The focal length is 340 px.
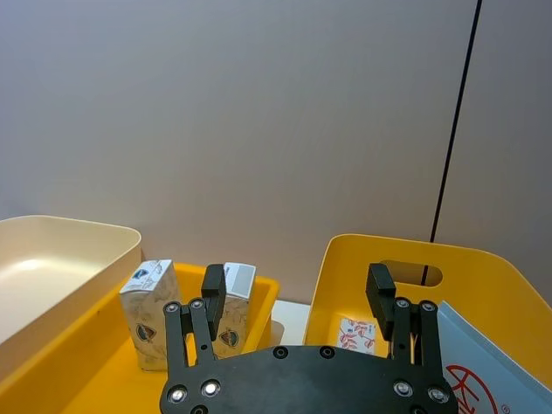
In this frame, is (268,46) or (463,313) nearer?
(268,46)

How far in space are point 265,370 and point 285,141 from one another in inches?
13.12

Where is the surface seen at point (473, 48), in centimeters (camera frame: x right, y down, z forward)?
(20.0, -16.0, 34.3)

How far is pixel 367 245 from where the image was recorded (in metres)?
0.430

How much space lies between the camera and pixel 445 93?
1.190 feet

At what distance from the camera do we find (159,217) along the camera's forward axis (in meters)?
0.499

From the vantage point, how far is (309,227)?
44.9 centimetres

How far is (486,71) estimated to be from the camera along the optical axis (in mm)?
346

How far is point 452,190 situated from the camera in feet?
1.288

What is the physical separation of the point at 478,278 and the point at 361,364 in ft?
1.172

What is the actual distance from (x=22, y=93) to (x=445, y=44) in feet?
1.807

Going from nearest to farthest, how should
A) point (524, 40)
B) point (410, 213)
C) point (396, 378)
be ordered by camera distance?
1. point (396, 378)
2. point (524, 40)
3. point (410, 213)

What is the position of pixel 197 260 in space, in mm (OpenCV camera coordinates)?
(-116, 80, 510)

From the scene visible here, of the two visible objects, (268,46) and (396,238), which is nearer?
(268,46)

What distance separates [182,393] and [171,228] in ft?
1.342

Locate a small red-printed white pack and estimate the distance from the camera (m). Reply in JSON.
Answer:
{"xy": [355, 335], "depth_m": 0.428}

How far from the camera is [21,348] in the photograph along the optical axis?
30.6 cm

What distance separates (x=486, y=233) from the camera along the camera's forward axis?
399mm
